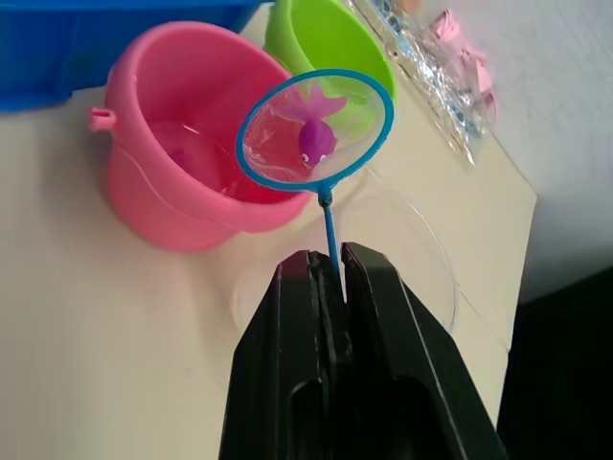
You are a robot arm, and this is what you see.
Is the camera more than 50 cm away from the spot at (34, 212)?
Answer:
No
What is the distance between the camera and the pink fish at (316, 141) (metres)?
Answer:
0.18 m
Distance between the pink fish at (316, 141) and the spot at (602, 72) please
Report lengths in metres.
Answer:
0.61 m
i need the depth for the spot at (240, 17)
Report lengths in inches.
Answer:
10 in
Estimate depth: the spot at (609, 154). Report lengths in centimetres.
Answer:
60 cm
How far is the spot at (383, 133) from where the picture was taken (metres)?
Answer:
0.17 m
